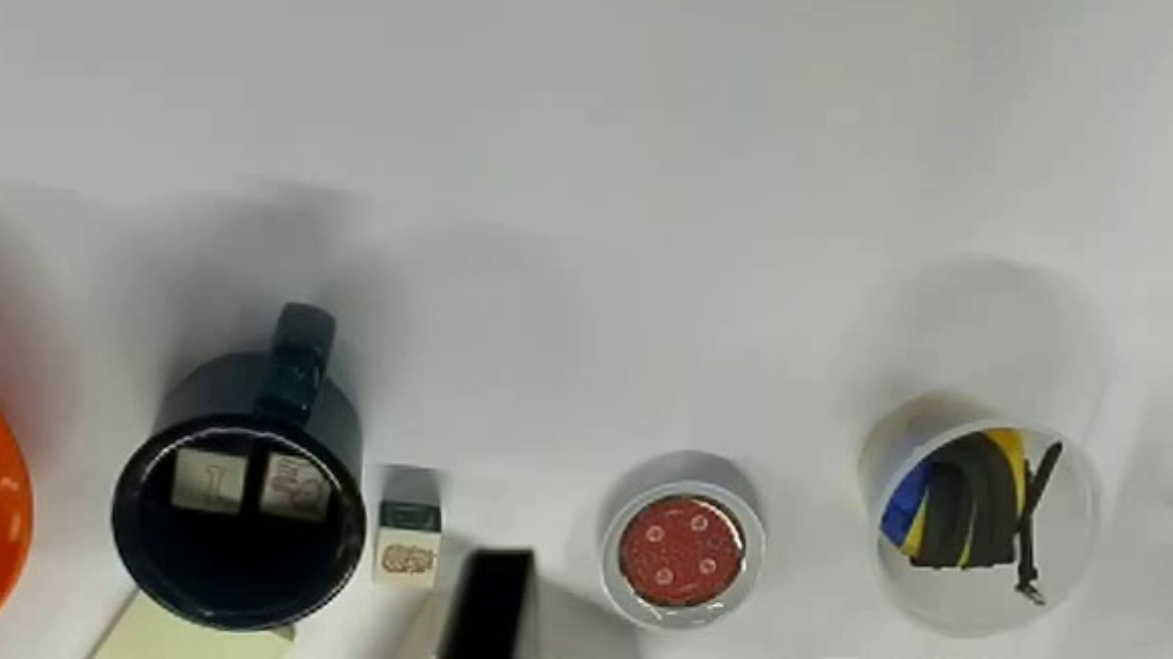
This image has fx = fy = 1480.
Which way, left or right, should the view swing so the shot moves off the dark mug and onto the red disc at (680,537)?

right

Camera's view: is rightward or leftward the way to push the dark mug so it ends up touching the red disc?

rightward

